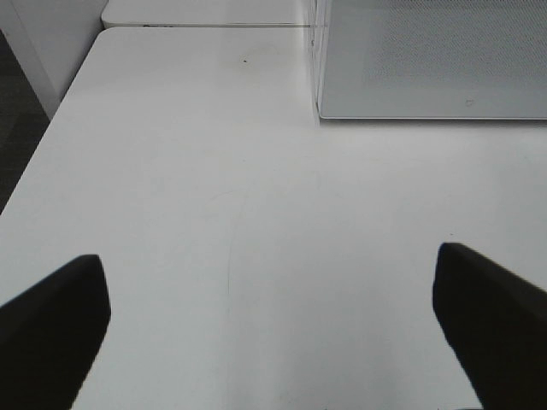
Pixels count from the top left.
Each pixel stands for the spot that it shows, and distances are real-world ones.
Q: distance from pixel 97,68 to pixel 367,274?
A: It's about 48.9 cm.
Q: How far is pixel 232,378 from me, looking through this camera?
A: That's 34.1 cm.
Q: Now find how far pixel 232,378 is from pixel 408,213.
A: Just about 24.0 cm.
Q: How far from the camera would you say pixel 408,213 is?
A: It's roughly 44.6 cm from the lens.
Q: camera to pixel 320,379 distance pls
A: That's 34.0 cm.
